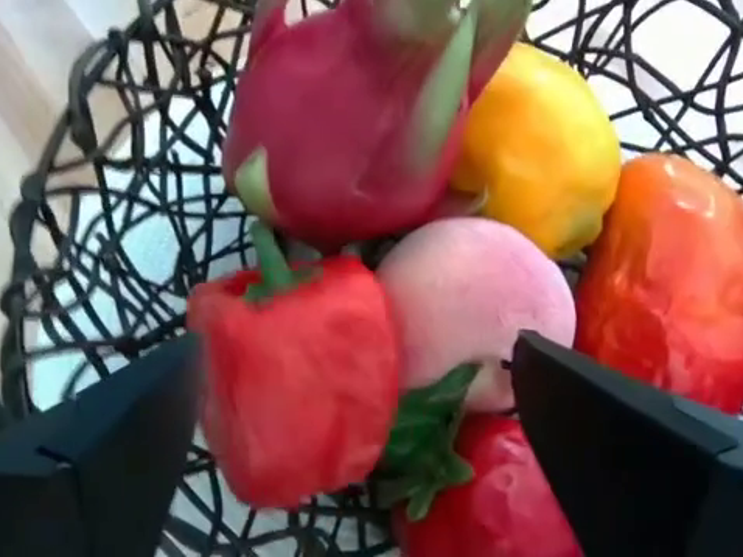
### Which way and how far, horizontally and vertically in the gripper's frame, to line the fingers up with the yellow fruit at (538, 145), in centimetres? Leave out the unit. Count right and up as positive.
[7.1, 3.5]

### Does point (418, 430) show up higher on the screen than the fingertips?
no

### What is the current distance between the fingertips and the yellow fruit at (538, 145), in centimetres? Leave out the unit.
12.9

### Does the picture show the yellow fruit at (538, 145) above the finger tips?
yes

